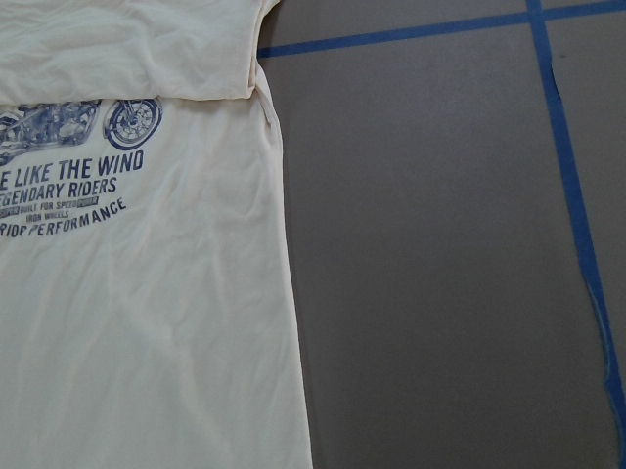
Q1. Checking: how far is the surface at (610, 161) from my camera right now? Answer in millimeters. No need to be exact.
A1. 287 millimetres

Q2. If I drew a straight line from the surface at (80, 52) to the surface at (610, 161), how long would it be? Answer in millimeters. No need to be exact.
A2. 418 millimetres

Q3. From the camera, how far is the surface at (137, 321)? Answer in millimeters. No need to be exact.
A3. 304 millimetres

